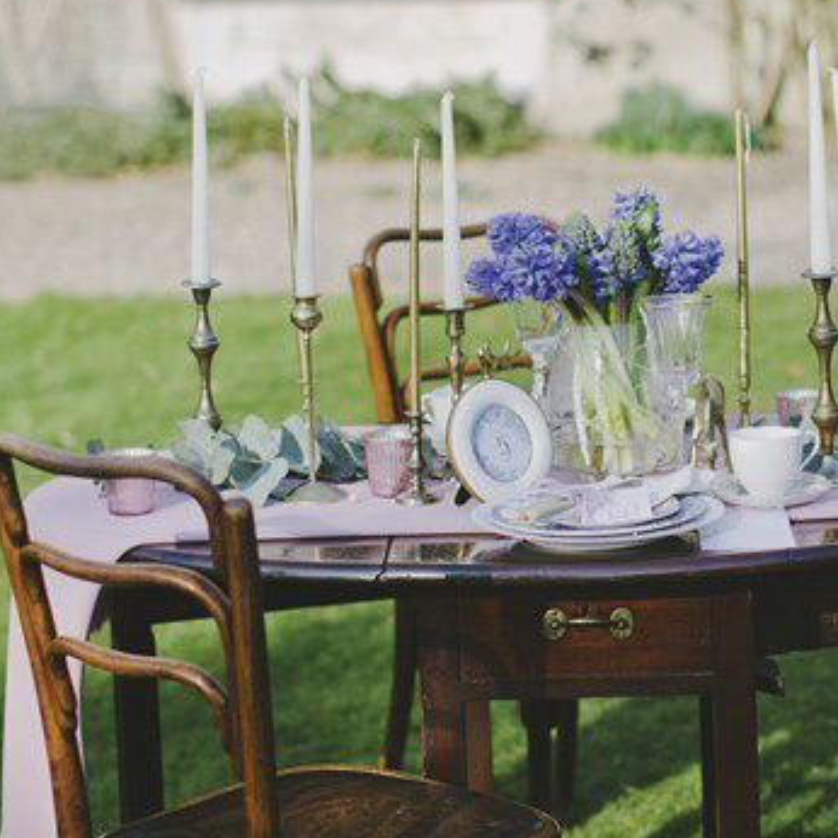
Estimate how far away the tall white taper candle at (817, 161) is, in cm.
330.7
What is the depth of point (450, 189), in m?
3.275
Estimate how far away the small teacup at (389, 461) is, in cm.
335.0
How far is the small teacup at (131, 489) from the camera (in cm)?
325.2
